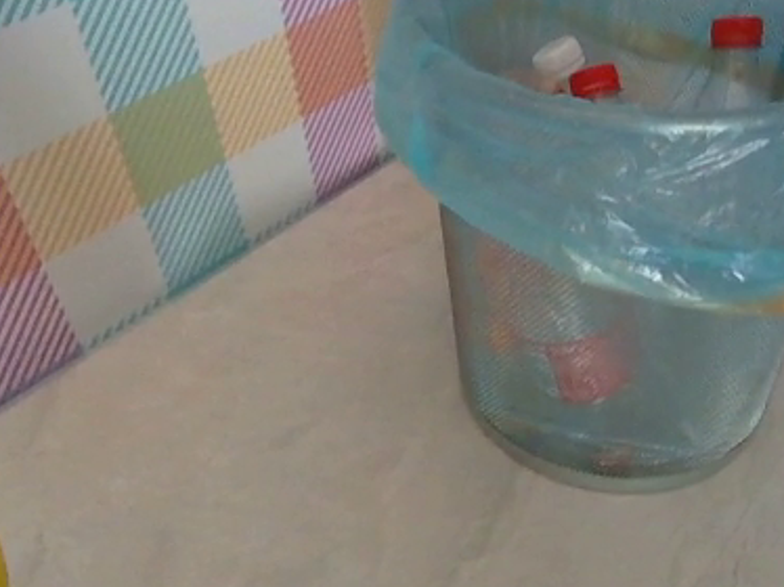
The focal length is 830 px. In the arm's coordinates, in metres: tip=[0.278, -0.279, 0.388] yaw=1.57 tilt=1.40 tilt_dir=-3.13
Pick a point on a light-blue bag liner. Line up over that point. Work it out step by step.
Light-blue bag liner: at (462, 137)
Going straight down, the gripper lands: below the picture
Gap right in the picture ≈ 0.024 m
Gap up in the picture ≈ 0.282 m
Picture right, in the arm's axes = (cos(yaw), sin(yaw)) = (cos(1.57), sin(1.57)) = (0.001, 1.000)
Picture up, in the arm's axes = (-sin(yaw), cos(yaw)) = (-1.000, 0.001)
Move = gap right × picture right + gap up × picture up = 0.024 × (0.001, 1.000) + 0.282 × (-1.000, 0.001) = (-0.282, 0.024) m
Goal = tip + move = (0.278, -0.279) + (-0.282, 0.024) = (-0.004, -0.255) m
Length of the move = √((-0.282)² + 0.024²) = 0.283 m
Already lined up (within 0.02 m)? 0.283 ≥ 0.02, so no
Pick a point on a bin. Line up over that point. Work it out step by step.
Bin: at (661, 179)
Going straight down, the gripper lands: below the picture
Gap right in the picture ≈ 0.103 m
Gap up in the picture ≈ 0.235 m
Picture right, in the arm's axes = (cos(yaw), sin(yaw)) = (cos(1.57), sin(1.57)) = (0.001, 1.000)
Picture up, in the arm's axes = (-sin(yaw), cos(yaw)) = (-1.000, 0.001)
Move = gap right × picture right + gap up × picture up = 0.103 × (0.001, 1.000) + 0.235 × (-1.000, 0.001) = (-0.235, 0.103) m
Goal = tip + move = (0.278, -0.279) + (-0.235, 0.103) = (0.043, -0.176) m
Length of the move = √((-0.235)² + 0.103²) = 0.257 m
Already lined up (within 0.02 m)? 0.257 ≥ 0.02, so no
